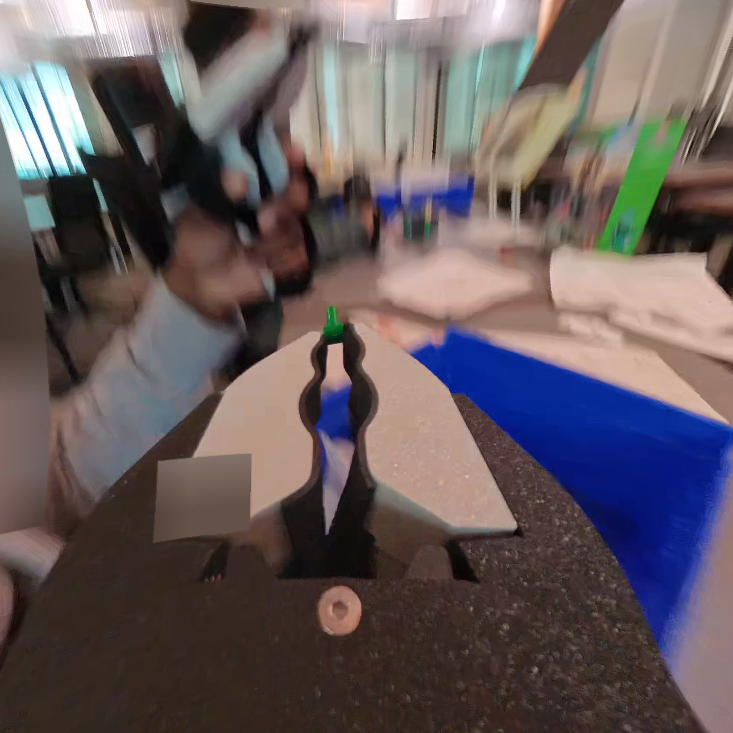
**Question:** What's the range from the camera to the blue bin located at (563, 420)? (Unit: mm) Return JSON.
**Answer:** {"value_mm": 311}

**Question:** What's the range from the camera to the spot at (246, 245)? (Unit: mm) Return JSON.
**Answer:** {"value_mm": 228}

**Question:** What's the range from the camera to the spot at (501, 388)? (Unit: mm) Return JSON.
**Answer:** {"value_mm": 344}

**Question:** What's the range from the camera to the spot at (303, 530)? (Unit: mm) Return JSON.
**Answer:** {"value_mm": 73}

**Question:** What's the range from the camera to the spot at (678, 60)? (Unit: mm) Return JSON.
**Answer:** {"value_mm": 4390}

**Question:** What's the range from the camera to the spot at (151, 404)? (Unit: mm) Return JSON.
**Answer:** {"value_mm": 282}

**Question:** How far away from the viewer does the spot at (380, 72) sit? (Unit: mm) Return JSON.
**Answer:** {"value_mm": 4374}

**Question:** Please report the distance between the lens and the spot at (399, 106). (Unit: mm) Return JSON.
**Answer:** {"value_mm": 4738}

